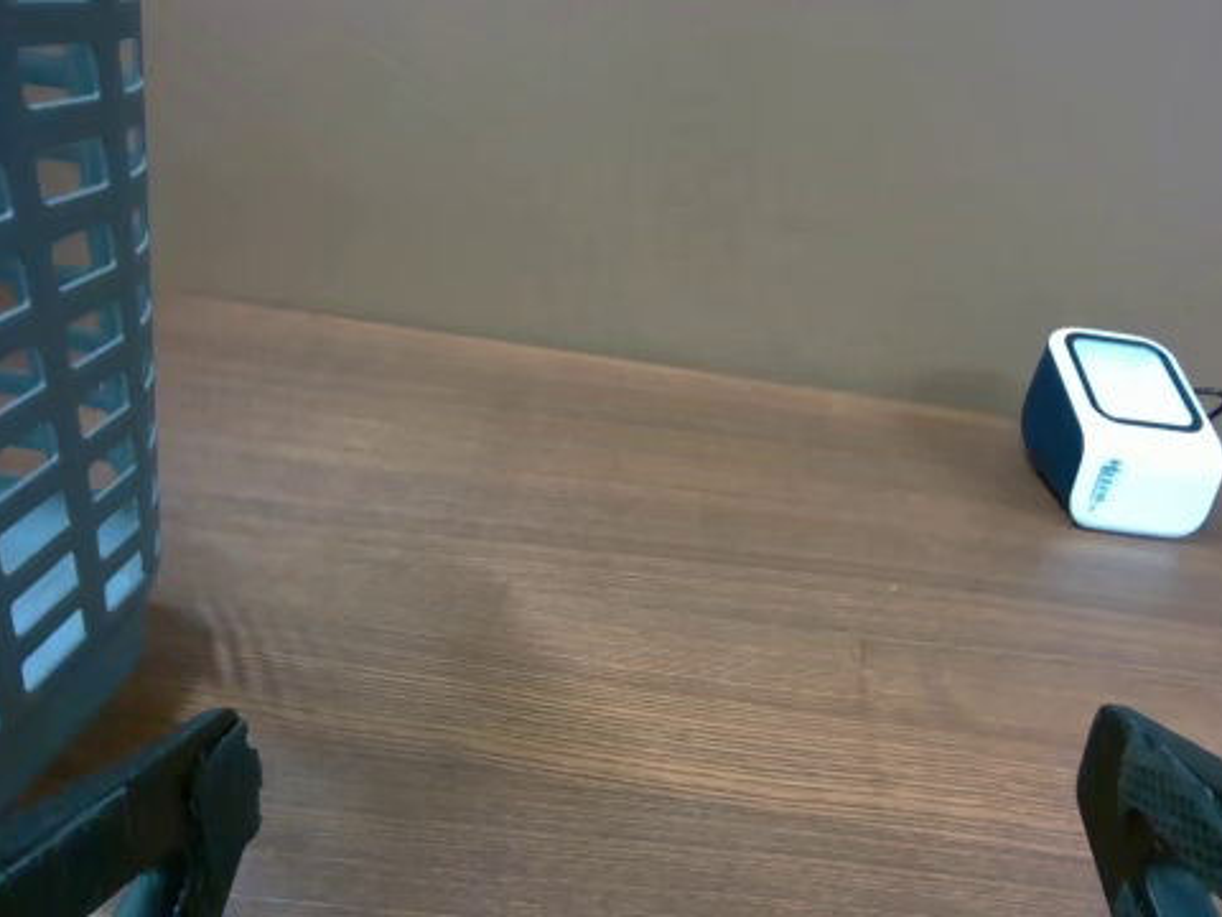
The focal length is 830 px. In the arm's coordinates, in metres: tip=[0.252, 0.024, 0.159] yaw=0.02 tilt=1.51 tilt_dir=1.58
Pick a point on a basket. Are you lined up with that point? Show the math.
Basket: at (3, 355)
Going straight down, the gripper lands: below the image
Offset right in the image ≈ -0.155 m
Offset up in the image ≈ 0.113 m
Image right, in the arm's axes = (cos(yaw), sin(yaw)) = (cos(0.02), sin(0.02)) = (1.000, 0.020)
Image up, in the arm's axes = (-sin(yaw), cos(yaw)) = (-0.020, 1.000)
Move = offset right * image right + offset up * image up = -0.155 * (1.000, 0.020) + 0.113 * (-0.020, 1.000) = (-0.157, 0.110) m
Target = tip + move = (0.252, 0.024) + (-0.157, 0.110) = (0.095, 0.134) m
Distance to move = sqrt((-0.157)^2 + 0.110^2) = 0.192 m
Lined up (within 0.02 m)? 0.192 >= 0.02, so no
